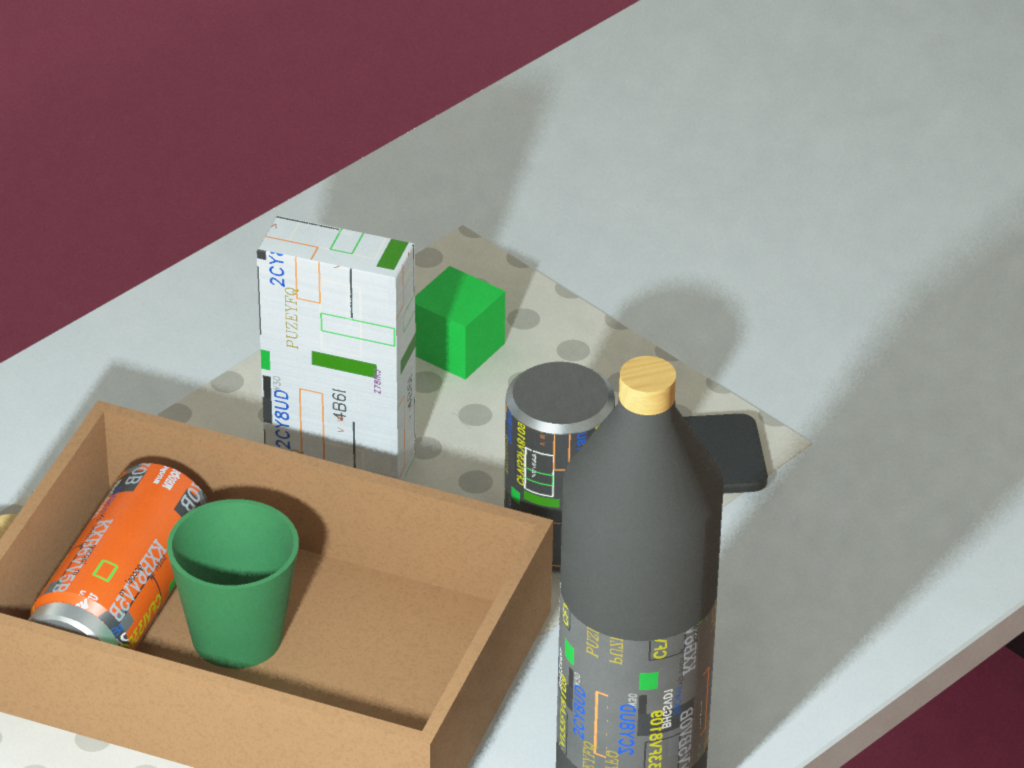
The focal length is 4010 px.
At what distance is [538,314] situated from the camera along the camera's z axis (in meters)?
2.67

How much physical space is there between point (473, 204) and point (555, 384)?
0.36m

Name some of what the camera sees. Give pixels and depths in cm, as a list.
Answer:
- jar (121, 559): 238.5 cm
- block (459, 322): 258.7 cm

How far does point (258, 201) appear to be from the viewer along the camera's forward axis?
4.09 m

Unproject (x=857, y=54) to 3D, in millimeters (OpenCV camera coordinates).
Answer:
(249, -238, 2893)

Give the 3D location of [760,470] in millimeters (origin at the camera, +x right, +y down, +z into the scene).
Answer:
(157, 55, 2537)

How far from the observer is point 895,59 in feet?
9.48

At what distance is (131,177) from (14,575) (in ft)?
5.76

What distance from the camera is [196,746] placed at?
7.658 ft

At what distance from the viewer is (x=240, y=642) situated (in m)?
2.39

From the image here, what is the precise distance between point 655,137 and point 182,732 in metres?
0.68

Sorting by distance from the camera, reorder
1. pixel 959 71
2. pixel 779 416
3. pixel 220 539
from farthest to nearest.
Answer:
pixel 959 71, pixel 779 416, pixel 220 539

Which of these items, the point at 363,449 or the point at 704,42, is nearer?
the point at 363,449

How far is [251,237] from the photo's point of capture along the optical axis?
272.6cm

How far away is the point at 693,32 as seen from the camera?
291.2cm

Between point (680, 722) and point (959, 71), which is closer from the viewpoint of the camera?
point (680, 722)

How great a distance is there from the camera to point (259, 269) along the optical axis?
2446 millimetres

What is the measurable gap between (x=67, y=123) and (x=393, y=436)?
1760 mm
